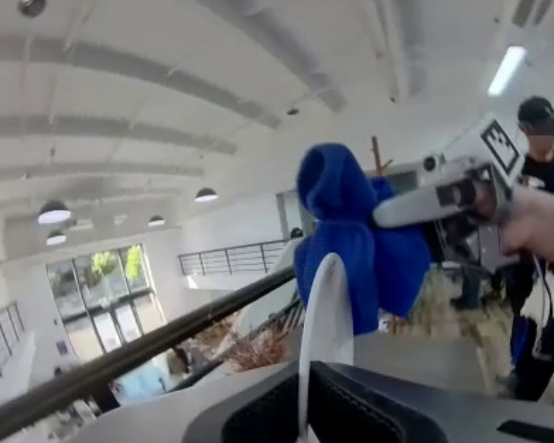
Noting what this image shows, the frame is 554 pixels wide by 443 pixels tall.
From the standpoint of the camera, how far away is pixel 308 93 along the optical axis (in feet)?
11.04

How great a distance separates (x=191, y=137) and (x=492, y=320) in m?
6.03

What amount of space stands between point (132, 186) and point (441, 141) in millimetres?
7407

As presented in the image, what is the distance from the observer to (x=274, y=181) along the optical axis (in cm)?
525.2

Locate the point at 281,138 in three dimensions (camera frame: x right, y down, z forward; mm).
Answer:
(90, -1907, 4897)

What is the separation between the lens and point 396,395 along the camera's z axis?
0.182 feet

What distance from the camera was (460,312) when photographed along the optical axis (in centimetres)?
181.9

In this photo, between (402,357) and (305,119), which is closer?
(402,357)

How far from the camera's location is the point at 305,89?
3308 mm

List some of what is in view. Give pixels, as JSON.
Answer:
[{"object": "plate", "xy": [324, 316]}]

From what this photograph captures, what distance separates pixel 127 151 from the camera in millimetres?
4226

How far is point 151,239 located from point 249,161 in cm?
404.7

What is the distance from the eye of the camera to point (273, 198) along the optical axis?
17.634 ft

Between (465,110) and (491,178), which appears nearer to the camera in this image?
(491,178)

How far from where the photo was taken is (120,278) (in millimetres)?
5976

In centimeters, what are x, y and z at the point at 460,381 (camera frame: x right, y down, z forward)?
(52.1, 44.5, 37.2)

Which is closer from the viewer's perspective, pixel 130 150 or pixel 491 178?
pixel 491 178

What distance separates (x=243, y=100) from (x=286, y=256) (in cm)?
295.3
